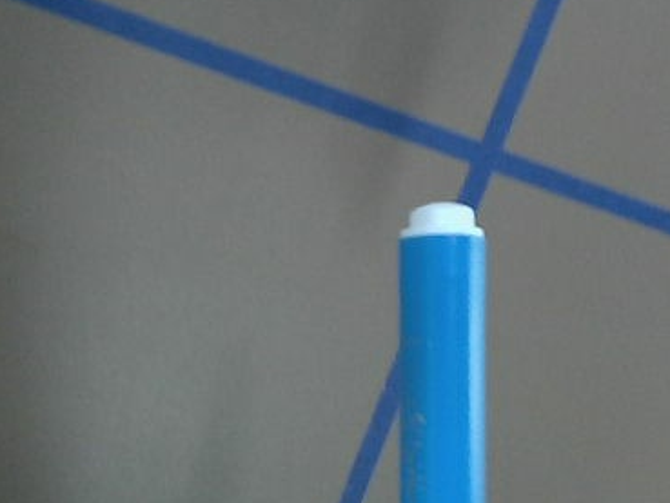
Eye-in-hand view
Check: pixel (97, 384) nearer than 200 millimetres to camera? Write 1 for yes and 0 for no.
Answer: 0
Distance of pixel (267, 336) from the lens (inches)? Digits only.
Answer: 13.7
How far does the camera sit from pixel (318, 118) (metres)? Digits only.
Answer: 0.332
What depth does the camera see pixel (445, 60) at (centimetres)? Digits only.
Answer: 33.5
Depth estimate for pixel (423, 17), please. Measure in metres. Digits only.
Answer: 0.330
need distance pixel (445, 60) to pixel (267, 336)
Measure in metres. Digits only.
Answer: 0.133
